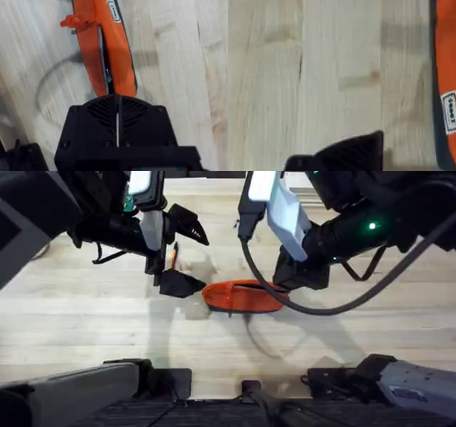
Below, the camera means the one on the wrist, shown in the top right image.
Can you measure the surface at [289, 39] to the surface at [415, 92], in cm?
16.0 centimetres
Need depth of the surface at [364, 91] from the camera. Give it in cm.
37.3 centimetres
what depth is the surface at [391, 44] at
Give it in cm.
38.3 centimetres
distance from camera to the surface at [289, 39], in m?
0.414 metres
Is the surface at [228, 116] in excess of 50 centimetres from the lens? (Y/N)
N
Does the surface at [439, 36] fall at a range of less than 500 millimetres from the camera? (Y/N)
Y
